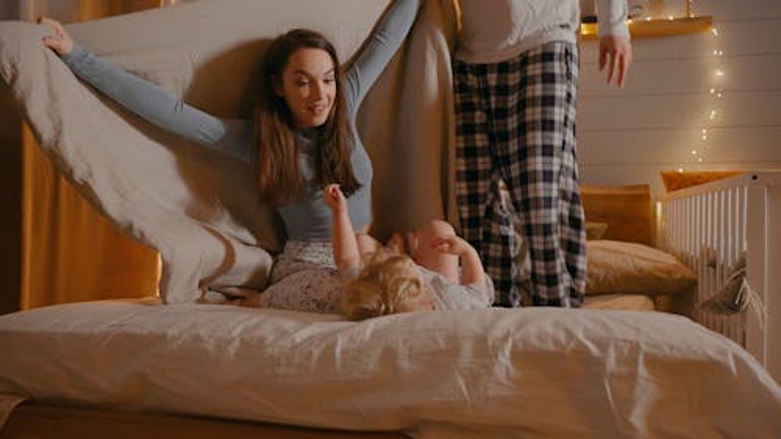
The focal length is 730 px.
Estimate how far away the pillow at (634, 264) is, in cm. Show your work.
Opposite edges: (586, 274), (697, 276)
Actual span: about 35.8 cm
Span in the image = sqrt((697 - 586)^2 + (276 - 274)^2) = 111 px
Distance from the camera = focal length * actual span / span in the image = 730 * 35.8 / 111 = 235.4 cm
